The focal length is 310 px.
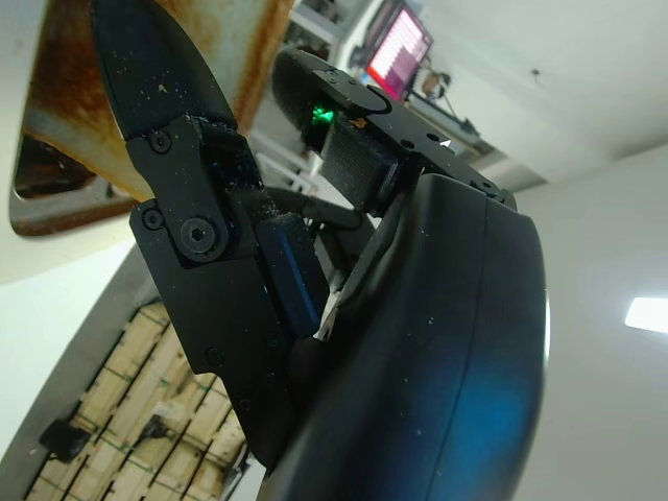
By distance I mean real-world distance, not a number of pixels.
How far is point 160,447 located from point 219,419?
0.377 metres

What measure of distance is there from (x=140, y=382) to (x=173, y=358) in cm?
23.3

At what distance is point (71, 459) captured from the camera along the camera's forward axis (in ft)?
5.762

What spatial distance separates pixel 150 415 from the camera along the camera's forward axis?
1.962m

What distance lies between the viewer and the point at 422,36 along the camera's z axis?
1.359 m

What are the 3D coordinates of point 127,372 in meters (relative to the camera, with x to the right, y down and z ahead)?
(-1.231, 0.804, 1.976)

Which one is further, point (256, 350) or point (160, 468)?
point (160, 468)

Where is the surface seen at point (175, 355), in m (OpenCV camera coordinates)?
(-0.962, 0.725, 2.057)

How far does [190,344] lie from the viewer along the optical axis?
7.6 centimetres

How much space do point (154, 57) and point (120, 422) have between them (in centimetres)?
248.3

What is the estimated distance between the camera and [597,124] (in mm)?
2343

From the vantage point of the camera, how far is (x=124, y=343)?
2.009 meters

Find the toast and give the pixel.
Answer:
(57, 115)

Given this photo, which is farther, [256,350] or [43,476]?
[43,476]

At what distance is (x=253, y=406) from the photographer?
7.4 cm

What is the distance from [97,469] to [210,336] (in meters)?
2.579

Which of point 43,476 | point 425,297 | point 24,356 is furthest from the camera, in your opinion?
point 43,476

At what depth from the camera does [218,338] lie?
0.075m
